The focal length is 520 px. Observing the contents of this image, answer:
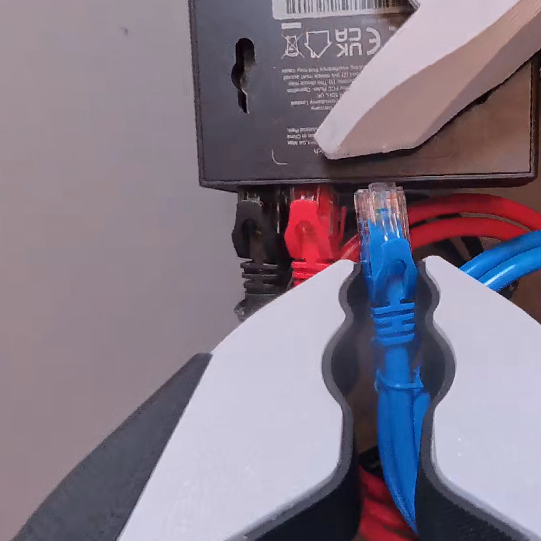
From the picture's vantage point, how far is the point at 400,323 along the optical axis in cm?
12.6

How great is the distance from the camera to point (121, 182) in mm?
169

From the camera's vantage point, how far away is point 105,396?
179mm

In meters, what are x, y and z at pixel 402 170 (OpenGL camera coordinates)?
(0.033, 0.023, -0.122)

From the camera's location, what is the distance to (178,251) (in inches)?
7.02

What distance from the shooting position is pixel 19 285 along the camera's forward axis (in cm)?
16.6

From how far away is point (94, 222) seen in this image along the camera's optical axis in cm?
16.9

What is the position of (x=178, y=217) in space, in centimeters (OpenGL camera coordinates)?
(-2.6, 1.6, -17.6)

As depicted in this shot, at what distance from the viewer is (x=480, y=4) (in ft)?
0.305

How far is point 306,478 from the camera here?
0.071 meters

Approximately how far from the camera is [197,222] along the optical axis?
17.8 cm
